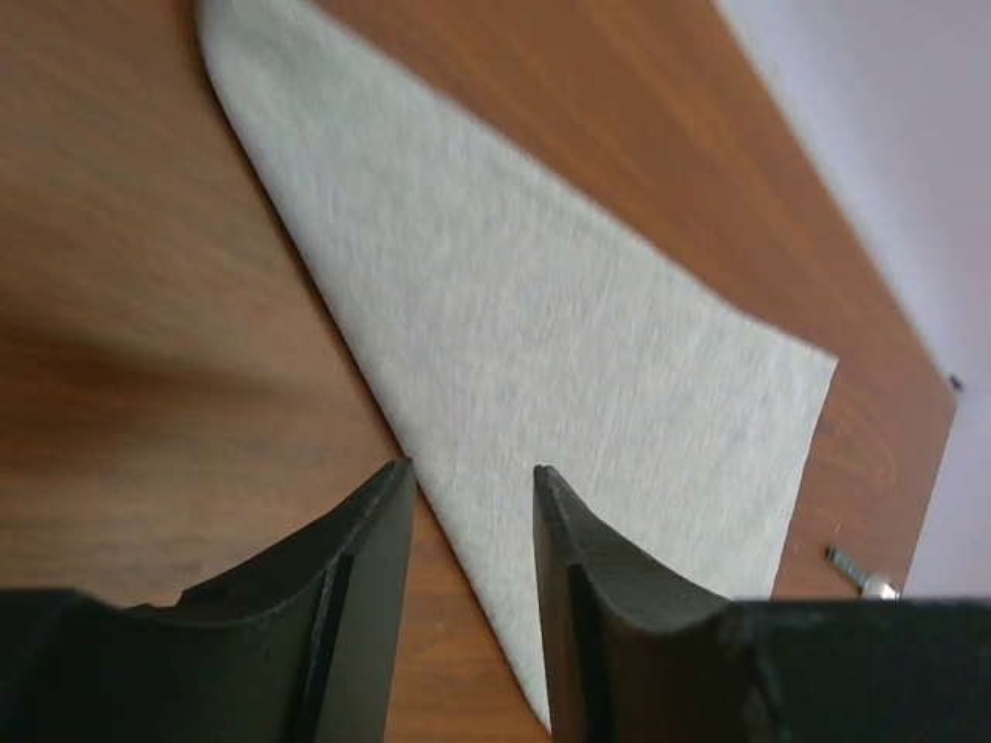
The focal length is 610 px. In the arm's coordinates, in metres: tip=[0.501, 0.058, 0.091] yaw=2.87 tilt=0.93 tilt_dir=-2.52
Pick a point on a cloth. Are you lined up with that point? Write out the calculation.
Cloth: pixel (521, 333)
Where the gripper would land if lowered vertically: (336, 420)
Gap right in the image: about 0.081 m
Gap up in the image: about 0.025 m
Image right, in the arm's axes = (cos(yaw), sin(yaw)) = (cos(2.87), sin(2.87)) = (-0.963, 0.268)
Image up, in the arm's axes = (-sin(yaw), cos(yaw)) = (-0.268, -0.963)
Move = gap right * image right + gap up * image up = 0.081 * (-0.963, 0.268) + 0.025 * (-0.268, -0.963) = (-0.085, -0.002) m
Goal = tip + move = (0.501, 0.058) + (-0.085, -0.002) = (0.416, 0.056) m
Distance to move = sqrt((-0.085)^2 + (-0.002)^2) = 0.085 m
Lined up (within 0.02 m)? 0.085 >= 0.02, so no
